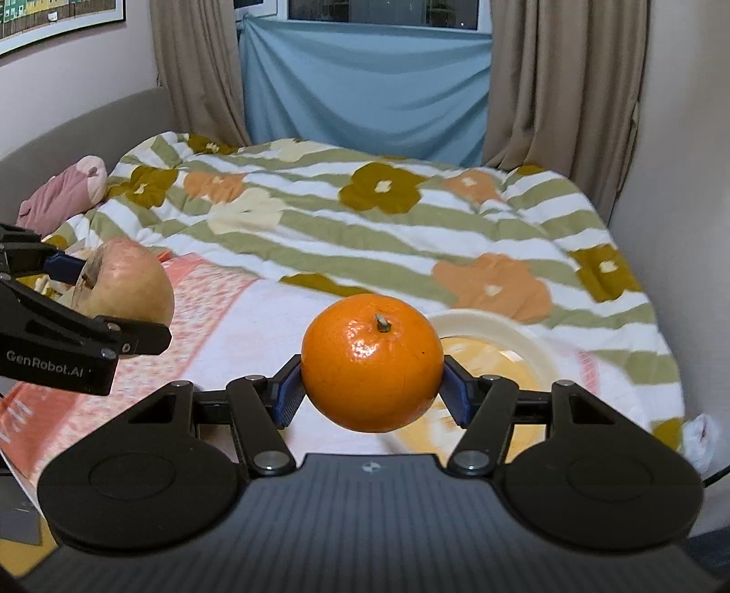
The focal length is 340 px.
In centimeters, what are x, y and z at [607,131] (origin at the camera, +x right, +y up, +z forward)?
(95.3, 60.7, 102.0)

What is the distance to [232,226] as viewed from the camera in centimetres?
90.1

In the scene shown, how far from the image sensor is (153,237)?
0.884 m

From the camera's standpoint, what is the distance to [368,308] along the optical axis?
124 millimetres

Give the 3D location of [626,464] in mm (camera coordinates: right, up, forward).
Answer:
(49, -35, 44)

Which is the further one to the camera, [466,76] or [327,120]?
[327,120]

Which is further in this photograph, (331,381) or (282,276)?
(282,276)

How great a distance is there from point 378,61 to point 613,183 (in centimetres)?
111.9

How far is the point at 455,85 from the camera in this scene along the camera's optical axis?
124.1 centimetres

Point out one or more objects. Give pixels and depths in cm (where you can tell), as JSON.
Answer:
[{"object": "bowl", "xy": [510, 333], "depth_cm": 35.9}, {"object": "pink plush", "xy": [64, 192]}]

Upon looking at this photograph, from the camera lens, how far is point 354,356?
0.366ft

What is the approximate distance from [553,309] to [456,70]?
108.5 centimetres

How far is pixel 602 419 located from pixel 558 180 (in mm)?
1143

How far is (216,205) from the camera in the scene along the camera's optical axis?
0.974 m

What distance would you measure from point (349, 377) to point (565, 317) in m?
0.694

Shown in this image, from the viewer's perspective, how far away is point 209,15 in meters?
1.017

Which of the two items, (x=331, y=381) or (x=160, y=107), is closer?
(x=331, y=381)

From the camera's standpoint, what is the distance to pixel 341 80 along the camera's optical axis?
132.8 cm
